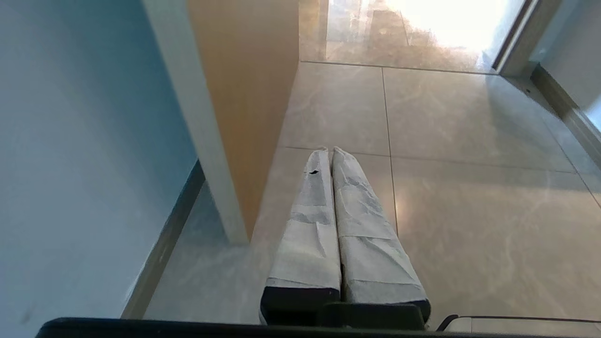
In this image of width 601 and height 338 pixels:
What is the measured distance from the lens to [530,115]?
1223mm

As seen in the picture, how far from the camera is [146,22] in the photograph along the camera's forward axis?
628mm

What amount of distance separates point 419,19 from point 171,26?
190.6 centimetres

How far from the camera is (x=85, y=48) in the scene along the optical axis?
486 mm

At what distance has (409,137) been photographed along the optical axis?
3.721ft

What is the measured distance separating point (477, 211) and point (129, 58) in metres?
0.980

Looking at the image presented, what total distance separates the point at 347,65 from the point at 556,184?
97.0 centimetres

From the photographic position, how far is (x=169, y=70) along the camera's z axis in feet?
1.457

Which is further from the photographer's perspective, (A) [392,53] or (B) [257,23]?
(A) [392,53]

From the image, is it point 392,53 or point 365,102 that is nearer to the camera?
point 365,102

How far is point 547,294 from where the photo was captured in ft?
2.428

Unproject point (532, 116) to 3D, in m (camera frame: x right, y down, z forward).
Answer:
(0.943, -0.231, 1.223)

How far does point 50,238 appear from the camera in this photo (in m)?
0.461

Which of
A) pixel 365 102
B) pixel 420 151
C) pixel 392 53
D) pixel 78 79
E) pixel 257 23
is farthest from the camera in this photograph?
pixel 392 53

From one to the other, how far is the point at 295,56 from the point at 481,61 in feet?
3.103

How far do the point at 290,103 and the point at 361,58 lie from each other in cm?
53.1

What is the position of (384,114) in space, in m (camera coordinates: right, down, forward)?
(0.341, -0.239, 1.228)

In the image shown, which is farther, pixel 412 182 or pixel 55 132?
pixel 412 182

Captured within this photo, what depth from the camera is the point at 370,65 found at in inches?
59.07

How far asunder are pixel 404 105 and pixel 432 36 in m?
0.742

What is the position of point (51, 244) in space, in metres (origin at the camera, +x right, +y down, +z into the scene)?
(-0.379, 0.109, 0.464)

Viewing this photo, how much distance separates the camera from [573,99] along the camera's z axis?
1.170 metres

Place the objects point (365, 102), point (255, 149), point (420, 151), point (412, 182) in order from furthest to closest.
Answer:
point (365, 102)
point (420, 151)
point (412, 182)
point (255, 149)
